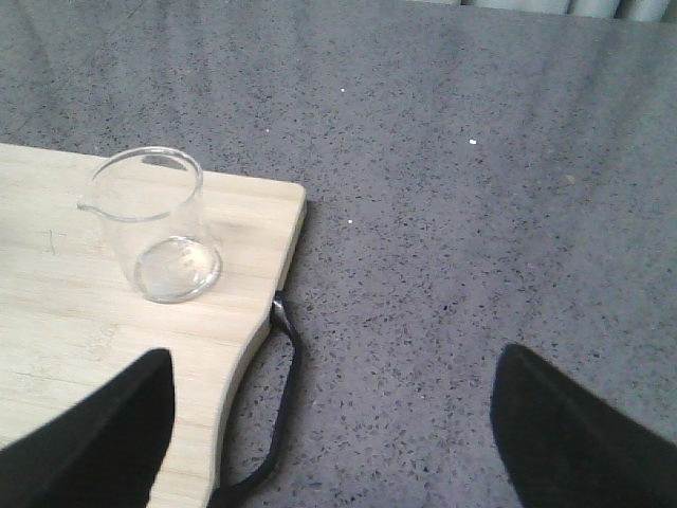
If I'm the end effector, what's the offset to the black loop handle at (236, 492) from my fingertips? left: 4.0 centimetres; down: 8.8 centimetres; forward: 5.5 centimetres
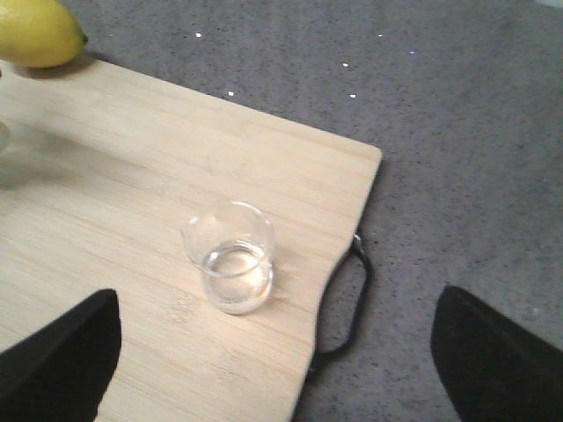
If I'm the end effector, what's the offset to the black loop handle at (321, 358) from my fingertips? right: 2.3 centimetres; down: 11.0 centimetres; forward: 11.3 centimetres
